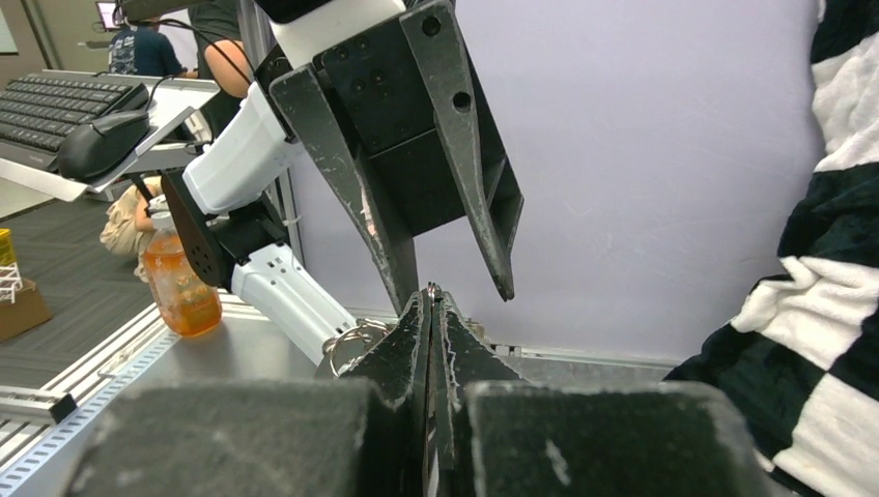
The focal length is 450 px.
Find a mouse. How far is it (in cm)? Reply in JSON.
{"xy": [98, 145], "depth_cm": 43.9}
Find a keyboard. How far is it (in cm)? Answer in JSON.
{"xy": [52, 104], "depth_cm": 53.8}
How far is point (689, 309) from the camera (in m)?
0.690
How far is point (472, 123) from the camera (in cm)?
18.1
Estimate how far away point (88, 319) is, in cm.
215.8
